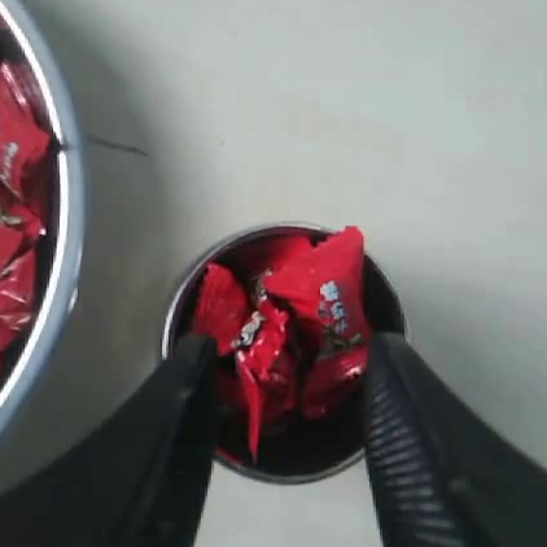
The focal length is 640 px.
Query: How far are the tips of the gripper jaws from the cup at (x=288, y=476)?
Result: About 5.8 cm
